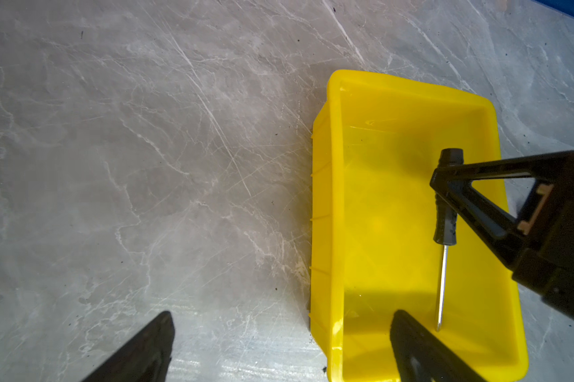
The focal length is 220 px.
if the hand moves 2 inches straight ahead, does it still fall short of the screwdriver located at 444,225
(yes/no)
yes
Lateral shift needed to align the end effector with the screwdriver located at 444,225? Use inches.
right: 5.4 inches
